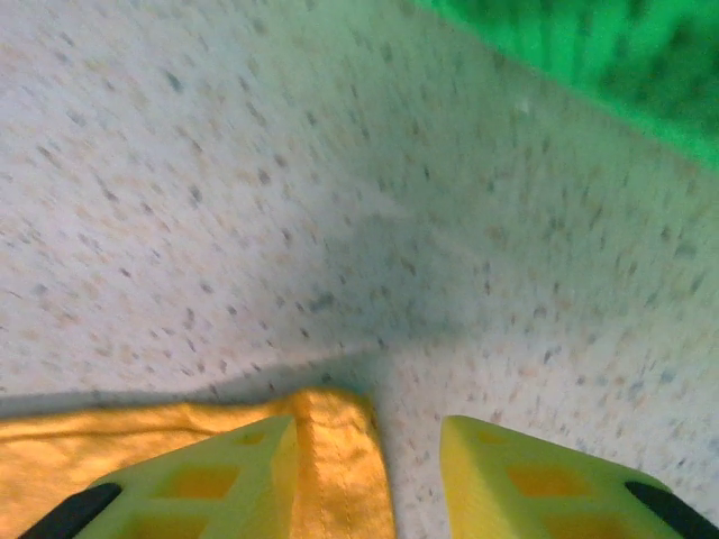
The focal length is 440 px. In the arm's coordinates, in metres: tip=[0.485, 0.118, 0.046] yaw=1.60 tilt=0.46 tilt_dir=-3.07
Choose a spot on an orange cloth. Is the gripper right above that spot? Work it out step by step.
Orange cloth: at (53, 455)
Going straight down, the gripper lands at: (369, 405)
Gap right in the image ~ -0.092 m
Gap up in the image ~ -0.016 m
Image right, in the arm's axes = (cos(yaw), sin(yaw)) = (cos(1.60), sin(1.60)) = (-0.029, 1.000)
Image up, in the arm's axes = (-sin(yaw), cos(yaw)) = (-1.000, -0.029)
Move = gap right * image right + gap up * image up = -0.092 * (-0.029, 1.000) + (-0.016) * (-1.000, -0.029) = (0.019, -0.092) m
New position = tip + move = (0.485, 0.118) + (0.019, -0.092) = (0.504, 0.026) m
Length of the move = sqrt(0.019**2 + (-0.092)**2) = 0.094 m
Lined up (within 0.02 m)? 0.094 >= 0.02, so no
